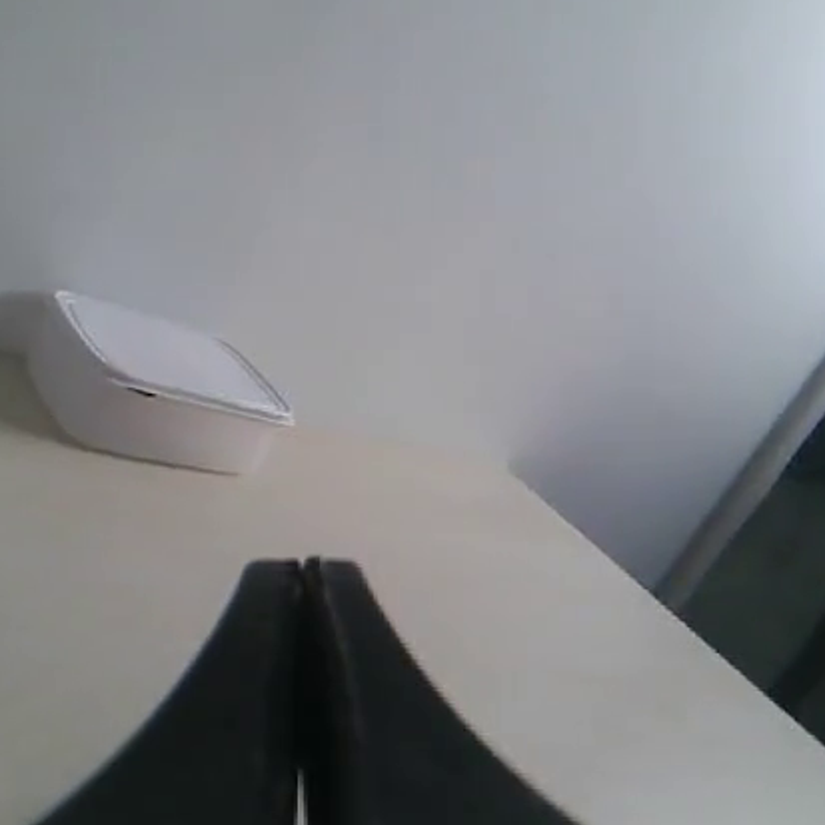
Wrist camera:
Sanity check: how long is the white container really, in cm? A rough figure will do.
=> I make the white container about 19 centimetres.
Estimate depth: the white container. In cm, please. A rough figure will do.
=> Roughly 67 centimetres from the viewpoint.
